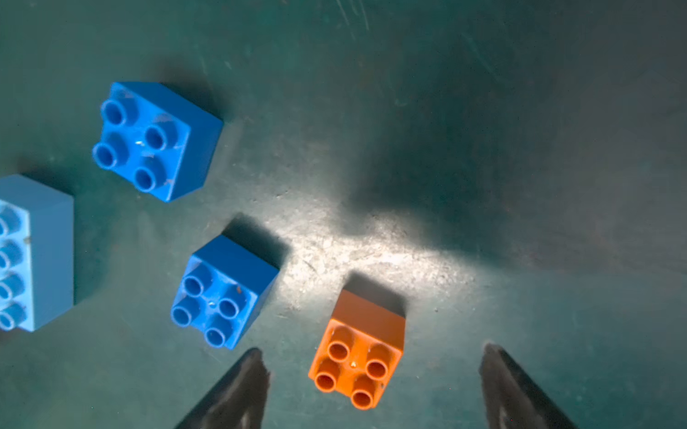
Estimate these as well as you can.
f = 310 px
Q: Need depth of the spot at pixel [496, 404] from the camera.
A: Depth: 9.0 centimetres.
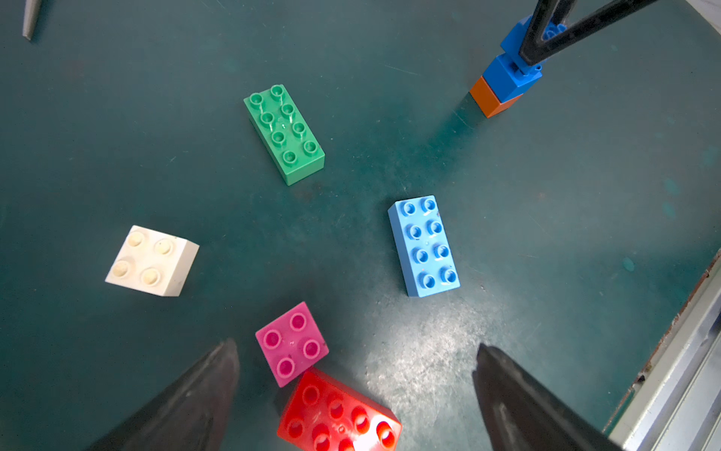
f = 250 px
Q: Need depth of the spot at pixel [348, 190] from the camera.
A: Depth: 19.3 centimetres.
